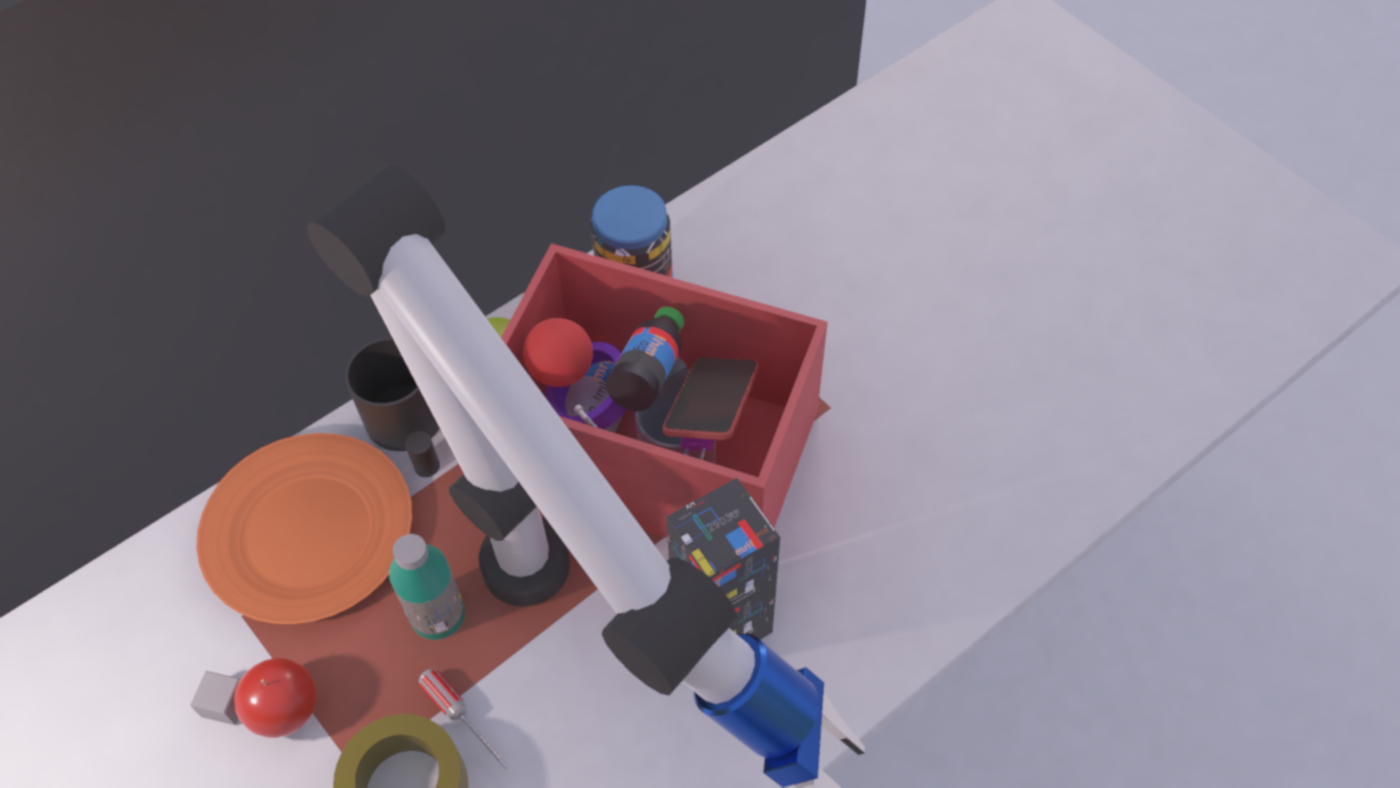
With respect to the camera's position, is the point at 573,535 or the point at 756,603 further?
the point at 756,603

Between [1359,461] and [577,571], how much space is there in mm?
1701

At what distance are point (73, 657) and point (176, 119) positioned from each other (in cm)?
57.9

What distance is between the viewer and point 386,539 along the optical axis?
1402 mm

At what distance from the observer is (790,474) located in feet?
4.650

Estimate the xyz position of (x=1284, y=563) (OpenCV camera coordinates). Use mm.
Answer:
(1015, 294, 2353)

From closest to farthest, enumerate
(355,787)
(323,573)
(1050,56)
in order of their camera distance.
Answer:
(355,787) < (323,573) < (1050,56)

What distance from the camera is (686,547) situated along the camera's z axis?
117.2cm

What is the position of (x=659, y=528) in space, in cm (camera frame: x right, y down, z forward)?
(-4.2, 13.9, 140.0)

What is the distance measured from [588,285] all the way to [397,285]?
458 mm

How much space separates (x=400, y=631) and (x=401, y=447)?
0.211 metres

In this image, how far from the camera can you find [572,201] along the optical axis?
2048 millimetres

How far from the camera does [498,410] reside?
0.981 m

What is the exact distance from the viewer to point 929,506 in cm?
142.8

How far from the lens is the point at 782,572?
1389 millimetres

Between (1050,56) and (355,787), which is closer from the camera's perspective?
(355,787)

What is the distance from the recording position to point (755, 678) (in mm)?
1010
